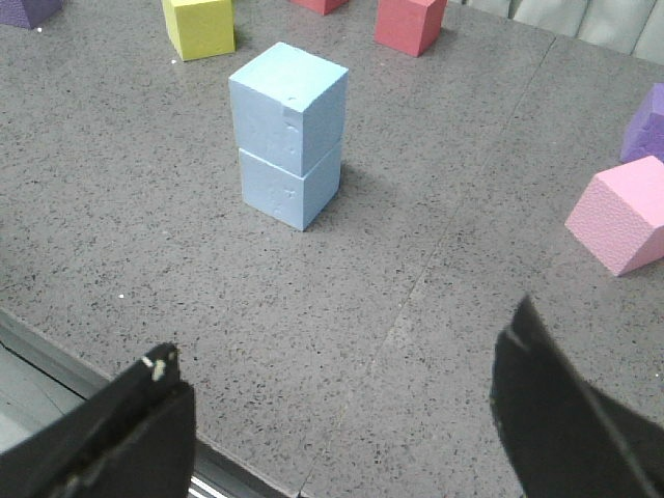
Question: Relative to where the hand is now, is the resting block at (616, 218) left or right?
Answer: right

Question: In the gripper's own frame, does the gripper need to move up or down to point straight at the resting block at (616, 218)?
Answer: down

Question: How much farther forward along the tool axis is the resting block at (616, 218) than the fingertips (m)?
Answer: 0.273

